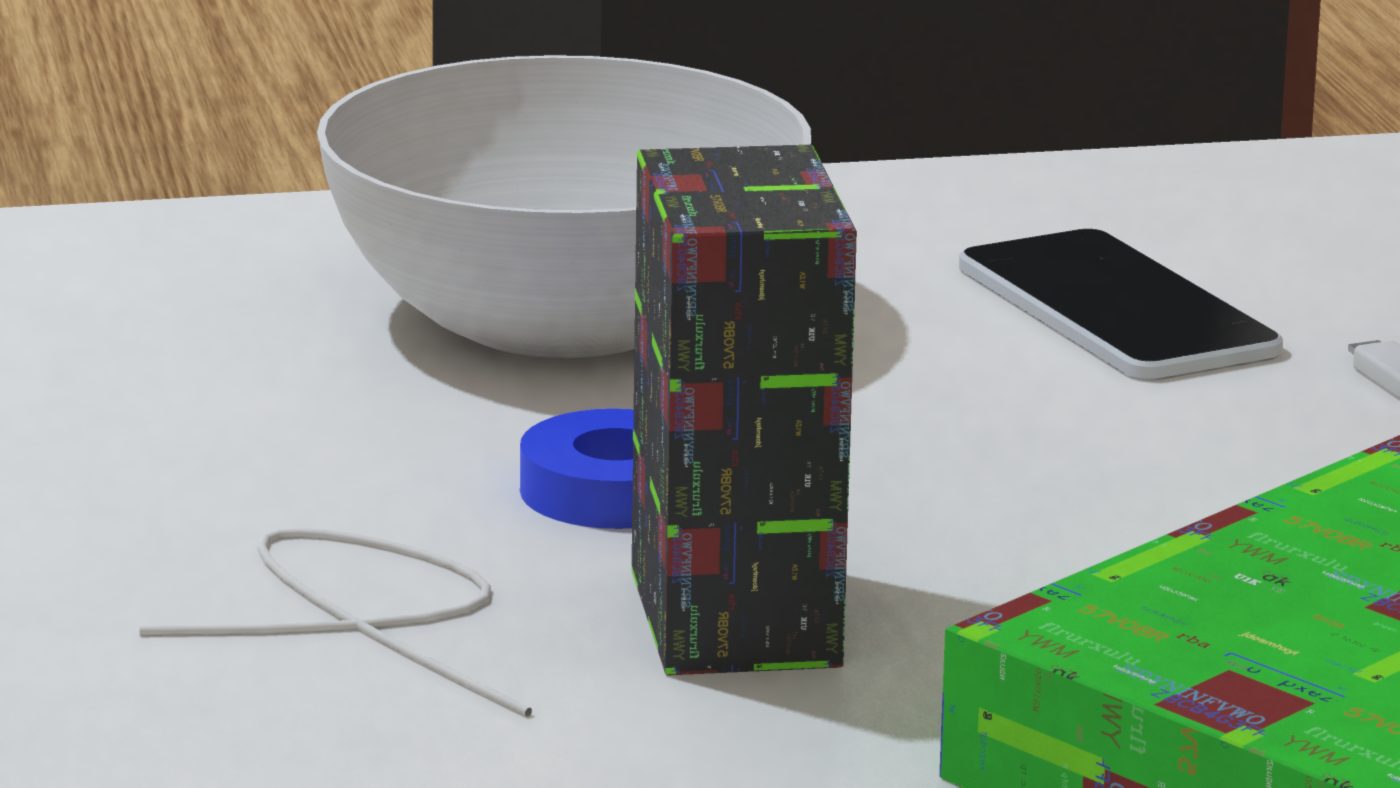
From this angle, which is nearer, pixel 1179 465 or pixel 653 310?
pixel 653 310

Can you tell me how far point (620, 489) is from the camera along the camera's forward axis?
179.2 centimetres

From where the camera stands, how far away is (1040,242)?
81.51 inches

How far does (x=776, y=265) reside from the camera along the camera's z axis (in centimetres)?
163.0

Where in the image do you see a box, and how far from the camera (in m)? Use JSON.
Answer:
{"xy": [742, 407], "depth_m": 1.647}

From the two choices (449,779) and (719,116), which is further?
(719,116)

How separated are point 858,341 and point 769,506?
32.8 centimetres

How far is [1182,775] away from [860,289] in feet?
1.767

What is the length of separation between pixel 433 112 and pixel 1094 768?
58.9cm

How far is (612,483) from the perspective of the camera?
1.791 metres

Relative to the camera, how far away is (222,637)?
1.703m

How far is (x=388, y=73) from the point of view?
15.002 feet

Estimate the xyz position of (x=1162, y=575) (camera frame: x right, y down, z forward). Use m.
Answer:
(0.154, 0.060, 1.630)

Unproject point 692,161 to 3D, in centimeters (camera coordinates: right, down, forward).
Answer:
(-0.3, -8.0, 169.0)

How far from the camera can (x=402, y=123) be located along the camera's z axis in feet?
6.665

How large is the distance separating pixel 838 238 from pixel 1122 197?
1.775ft

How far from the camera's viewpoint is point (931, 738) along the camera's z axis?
1.637 metres

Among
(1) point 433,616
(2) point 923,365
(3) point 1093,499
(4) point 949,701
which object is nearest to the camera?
(4) point 949,701
